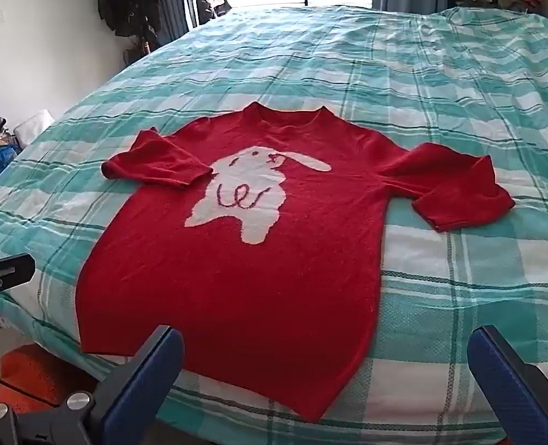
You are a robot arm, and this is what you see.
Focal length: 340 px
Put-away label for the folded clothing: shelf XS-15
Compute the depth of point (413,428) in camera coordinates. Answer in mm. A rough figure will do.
257 millimeters.
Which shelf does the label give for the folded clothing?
Shelf XS-15
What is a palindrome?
A palindrome is a word or phrase that reads the same forwards and backwards.
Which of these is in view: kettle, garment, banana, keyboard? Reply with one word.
Garment
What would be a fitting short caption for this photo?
Knitted top laid out flat
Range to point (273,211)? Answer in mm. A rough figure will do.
413 millimeters.
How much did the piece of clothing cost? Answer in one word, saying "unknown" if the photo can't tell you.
Unknown
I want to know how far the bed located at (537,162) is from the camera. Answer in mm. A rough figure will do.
453 millimeters.
